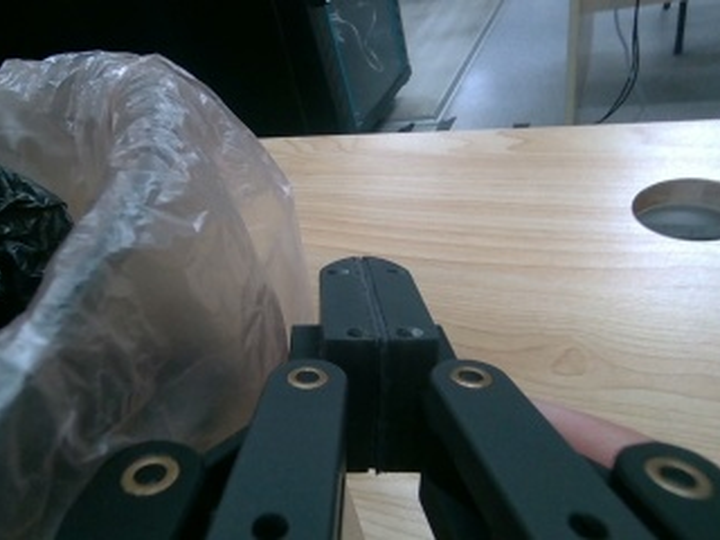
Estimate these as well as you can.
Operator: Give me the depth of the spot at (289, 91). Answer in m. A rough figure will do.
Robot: 1.3 metres.
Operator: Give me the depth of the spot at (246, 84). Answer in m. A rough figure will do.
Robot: 1.3 metres.
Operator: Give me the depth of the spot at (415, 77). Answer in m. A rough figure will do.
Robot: 2.0 metres.
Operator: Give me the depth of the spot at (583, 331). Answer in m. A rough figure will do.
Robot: 0.2 metres.
